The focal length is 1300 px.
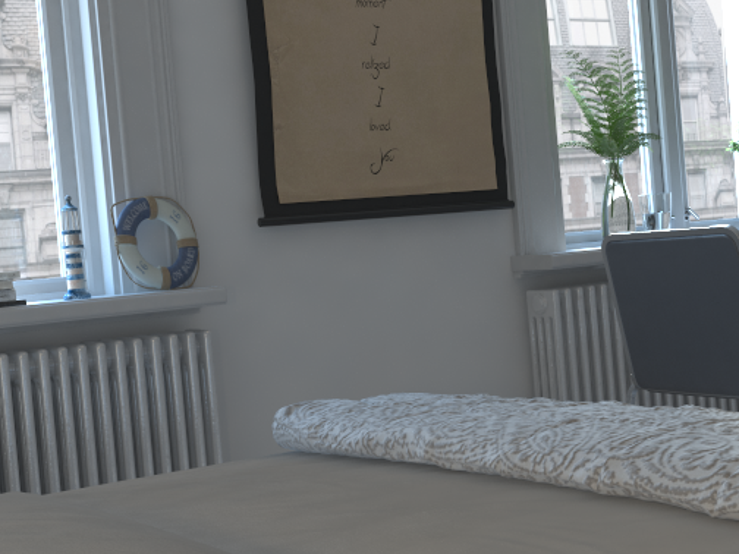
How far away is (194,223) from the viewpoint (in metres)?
3.18

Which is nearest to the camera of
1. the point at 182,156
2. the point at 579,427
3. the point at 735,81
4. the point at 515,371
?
the point at 579,427

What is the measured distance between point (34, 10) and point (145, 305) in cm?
79

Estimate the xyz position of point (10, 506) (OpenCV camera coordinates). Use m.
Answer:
(-0.34, 0.22, 1.23)

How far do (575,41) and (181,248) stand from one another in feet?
5.03

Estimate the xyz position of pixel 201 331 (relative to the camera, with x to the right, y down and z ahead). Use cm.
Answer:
(-39, 13, 305)

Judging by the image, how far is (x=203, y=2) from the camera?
10.5 feet

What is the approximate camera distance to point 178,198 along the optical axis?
3139mm

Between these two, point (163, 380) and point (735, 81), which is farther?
point (735, 81)

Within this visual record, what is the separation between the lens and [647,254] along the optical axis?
2.82 metres

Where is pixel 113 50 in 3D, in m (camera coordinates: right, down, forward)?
(-0.60, -0.53, 3.07)

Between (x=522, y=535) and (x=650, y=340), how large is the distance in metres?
1.88

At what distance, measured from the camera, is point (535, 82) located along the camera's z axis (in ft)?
12.2

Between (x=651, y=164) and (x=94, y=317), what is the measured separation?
1.98m

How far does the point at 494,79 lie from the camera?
3616 millimetres

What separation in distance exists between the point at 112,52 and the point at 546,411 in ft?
6.23

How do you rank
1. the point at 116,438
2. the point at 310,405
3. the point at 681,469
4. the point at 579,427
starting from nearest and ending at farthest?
the point at 681,469 < the point at 579,427 < the point at 310,405 < the point at 116,438

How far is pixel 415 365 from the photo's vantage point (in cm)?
350

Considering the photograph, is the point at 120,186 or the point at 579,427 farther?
the point at 120,186

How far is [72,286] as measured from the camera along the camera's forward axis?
293cm

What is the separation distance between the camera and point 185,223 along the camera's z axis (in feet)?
10.2

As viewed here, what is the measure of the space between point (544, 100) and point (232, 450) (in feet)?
4.44

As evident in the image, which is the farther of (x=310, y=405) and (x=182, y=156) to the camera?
(x=182, y=156)
